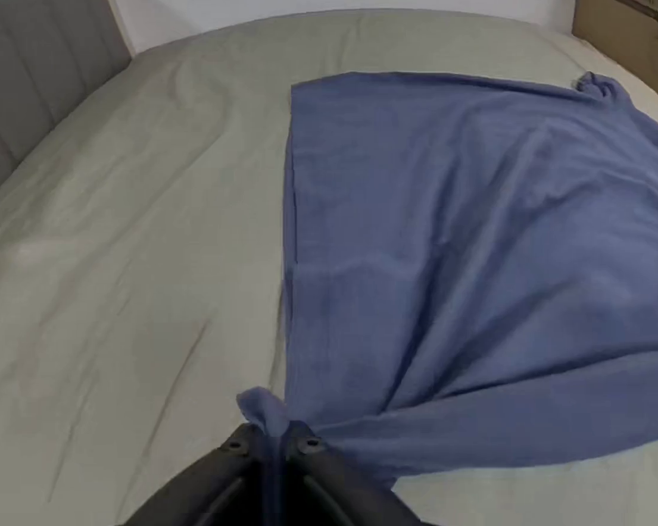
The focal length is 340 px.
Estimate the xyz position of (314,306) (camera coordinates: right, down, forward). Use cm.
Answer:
(-0.8, 2.5, 19.3)

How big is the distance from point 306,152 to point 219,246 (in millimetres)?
122

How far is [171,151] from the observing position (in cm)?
32.8

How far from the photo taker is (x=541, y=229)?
226 millimetres

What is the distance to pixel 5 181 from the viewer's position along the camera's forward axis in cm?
38.3

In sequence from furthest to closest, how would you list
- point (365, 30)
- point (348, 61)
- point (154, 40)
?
point (154, 40), point (365, 30), point (348, 61)

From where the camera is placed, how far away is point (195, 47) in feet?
2.262

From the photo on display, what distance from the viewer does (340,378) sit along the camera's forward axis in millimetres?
166

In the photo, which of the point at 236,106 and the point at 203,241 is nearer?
the point at 203,241

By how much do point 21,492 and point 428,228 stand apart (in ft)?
1.061

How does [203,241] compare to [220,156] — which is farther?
[220,156]

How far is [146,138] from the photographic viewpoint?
36.1cm

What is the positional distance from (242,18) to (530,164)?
0.957 meters

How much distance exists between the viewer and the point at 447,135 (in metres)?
0.297

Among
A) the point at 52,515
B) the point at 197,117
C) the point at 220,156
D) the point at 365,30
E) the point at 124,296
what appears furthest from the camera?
the point at 365,30

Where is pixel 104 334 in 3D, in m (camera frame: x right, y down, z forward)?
(-0.150, 0.047, 0.190)

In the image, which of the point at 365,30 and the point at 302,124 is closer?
the point at 302,124

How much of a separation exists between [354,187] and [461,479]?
8.12 inches

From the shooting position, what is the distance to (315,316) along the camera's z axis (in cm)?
18.9

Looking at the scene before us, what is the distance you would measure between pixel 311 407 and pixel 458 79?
420 millimetres

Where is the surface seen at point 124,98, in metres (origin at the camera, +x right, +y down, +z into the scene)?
(-0.363, -0.317, 0.502)

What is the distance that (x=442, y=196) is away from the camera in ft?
0.816

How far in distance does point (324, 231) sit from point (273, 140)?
5.56 inches
